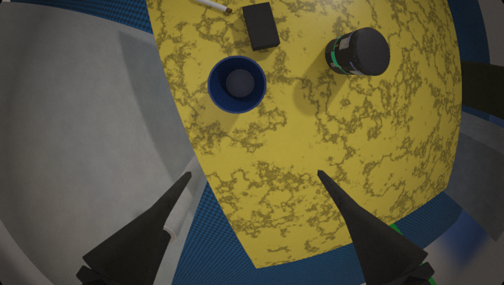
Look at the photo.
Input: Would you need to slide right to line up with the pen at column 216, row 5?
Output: No
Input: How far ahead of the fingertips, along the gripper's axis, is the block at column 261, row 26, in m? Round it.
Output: 0.19 meters
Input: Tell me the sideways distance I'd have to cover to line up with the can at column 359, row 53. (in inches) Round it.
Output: 6 inches to the right
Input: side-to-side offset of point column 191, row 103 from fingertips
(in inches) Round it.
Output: 5 inches to the left
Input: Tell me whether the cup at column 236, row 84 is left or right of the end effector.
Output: Left
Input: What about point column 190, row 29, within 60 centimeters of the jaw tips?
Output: Yes
